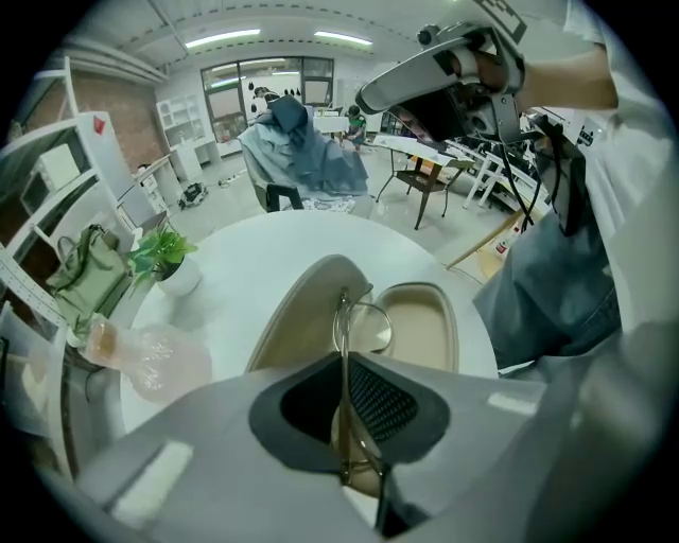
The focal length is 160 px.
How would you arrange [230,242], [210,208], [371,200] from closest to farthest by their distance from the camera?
[230,242] < [371,200] < [210,208]

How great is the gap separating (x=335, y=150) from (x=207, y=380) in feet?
2.882

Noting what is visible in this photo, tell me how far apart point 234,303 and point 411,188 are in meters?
2.296

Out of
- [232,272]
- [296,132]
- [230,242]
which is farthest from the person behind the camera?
[296,132]

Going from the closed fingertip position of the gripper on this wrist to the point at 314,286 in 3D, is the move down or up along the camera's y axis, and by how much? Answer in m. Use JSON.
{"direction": "up", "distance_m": 0.043}

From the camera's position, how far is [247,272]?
19.1 centimetres

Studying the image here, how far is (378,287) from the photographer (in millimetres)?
183

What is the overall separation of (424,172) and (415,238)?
31.93 inches

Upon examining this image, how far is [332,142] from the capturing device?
0.643 metres

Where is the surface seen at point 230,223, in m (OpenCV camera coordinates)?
(-1.052, -0.474, 1.312)

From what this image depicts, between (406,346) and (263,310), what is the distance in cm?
14.8

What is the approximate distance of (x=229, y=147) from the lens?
107.41 inches

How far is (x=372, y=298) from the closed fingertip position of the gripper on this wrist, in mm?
73

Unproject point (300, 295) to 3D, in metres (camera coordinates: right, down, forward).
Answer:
(-0.027, 0.015, 0.106)

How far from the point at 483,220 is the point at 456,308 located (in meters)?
2.299

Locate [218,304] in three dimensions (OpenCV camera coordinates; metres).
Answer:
(-0.147, 0.038, 0.161)

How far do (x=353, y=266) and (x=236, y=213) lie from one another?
5.806 feet

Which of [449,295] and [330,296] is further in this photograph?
[449,295]

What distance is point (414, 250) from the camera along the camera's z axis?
0.729 ft

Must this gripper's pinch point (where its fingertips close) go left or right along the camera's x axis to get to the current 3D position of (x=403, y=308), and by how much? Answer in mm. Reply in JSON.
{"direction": "right", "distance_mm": 50}

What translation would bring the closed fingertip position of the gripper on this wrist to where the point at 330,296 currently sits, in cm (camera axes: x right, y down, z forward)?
(-1.7, -3.3, 2.4)

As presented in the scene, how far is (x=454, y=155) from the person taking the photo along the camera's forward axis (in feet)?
2.852

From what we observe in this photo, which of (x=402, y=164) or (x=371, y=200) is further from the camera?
(x=402, y=164)

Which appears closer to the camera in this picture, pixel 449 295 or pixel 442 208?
pixel 449 295

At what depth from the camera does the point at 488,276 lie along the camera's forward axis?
1049 mm

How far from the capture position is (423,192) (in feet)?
3.660

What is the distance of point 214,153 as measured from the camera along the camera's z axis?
8.219 ft
